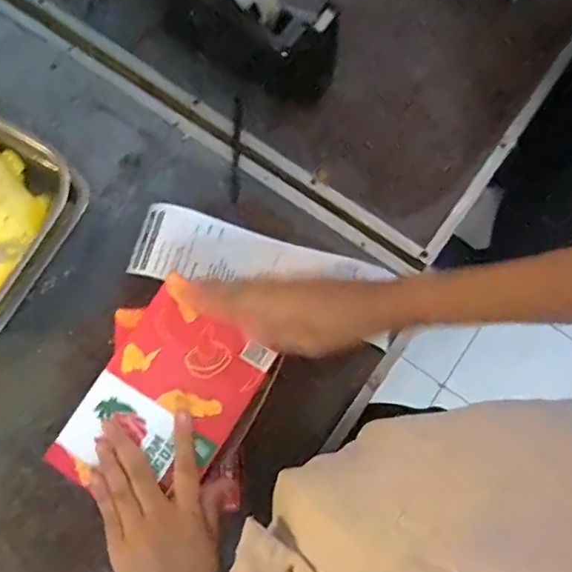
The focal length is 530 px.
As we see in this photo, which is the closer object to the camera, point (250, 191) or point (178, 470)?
point (178, 470)

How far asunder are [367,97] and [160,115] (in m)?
0.232

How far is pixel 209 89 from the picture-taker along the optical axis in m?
0.610

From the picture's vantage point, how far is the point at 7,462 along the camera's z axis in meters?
0.487

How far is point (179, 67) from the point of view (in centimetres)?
61.2

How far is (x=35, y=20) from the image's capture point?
1.997 ft

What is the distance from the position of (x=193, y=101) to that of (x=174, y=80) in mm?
40

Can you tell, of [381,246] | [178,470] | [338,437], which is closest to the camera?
[178,470]

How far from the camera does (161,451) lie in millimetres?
391

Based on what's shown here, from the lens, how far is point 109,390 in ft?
1.306

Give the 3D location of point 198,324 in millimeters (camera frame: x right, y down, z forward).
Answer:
(-70, 31, 414)

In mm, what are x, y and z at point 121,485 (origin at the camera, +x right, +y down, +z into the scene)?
(-119, 145, 370)

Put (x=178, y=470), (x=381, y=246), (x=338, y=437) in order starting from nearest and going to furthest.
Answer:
1. (x=178, y=470)
2. (x=338, y=437)
3. (x=381, y=246)

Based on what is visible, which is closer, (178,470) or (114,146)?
(178,470)

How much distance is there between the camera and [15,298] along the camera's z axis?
0.493 meters

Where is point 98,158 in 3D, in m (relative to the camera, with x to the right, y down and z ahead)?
(-0.205, -0.138, 0.572)

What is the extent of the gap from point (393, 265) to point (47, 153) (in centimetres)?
36.5

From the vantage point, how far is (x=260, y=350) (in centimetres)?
41.0

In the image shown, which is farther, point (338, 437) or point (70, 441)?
point (338, 437)

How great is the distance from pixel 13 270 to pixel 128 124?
206 mm

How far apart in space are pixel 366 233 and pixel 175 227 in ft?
0.661

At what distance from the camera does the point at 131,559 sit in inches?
13.37

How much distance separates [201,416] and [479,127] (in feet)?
1.577
